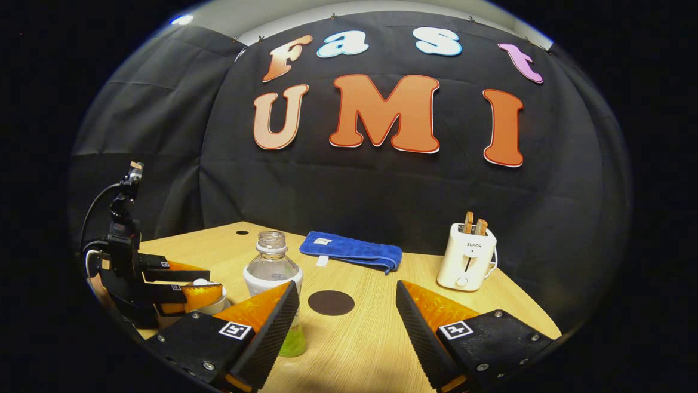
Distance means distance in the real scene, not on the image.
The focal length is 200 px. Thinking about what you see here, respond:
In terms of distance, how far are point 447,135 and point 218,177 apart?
3.252 feet

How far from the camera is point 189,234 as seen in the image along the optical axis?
573 mm

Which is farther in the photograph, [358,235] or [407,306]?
[358,235]

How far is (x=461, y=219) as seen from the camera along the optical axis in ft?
1.70

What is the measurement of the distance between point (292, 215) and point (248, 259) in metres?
0.30

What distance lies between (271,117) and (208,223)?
70.9 cm

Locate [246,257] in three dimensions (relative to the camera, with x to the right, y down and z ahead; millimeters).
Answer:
(-305, 205, 487)

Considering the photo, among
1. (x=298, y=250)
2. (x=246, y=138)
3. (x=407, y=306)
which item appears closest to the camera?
(x=407, y=306)

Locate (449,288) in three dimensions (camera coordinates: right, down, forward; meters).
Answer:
(0.246, 0.252, 0.370)

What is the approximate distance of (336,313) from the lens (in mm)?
293

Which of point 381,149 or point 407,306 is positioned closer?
point 407,306

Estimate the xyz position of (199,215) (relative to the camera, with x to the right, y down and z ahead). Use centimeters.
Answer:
(-81.9, 11.4, 81.3)

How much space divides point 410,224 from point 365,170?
0.785 ft

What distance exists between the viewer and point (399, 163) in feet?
1.83

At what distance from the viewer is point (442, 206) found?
535mm

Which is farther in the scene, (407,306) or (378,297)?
(378,297)

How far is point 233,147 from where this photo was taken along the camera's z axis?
2.498 feet

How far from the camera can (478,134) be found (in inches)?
17.75

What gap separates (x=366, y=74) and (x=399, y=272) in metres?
0.73

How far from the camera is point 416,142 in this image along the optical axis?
522 mm

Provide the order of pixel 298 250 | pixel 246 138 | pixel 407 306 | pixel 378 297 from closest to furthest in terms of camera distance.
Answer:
1. pixel 407 306
2. pixel 378 297
3. pixel 298 250
4. pixel 246 138

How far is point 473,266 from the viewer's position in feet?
1.09

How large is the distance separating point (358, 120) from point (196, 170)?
87.6cm
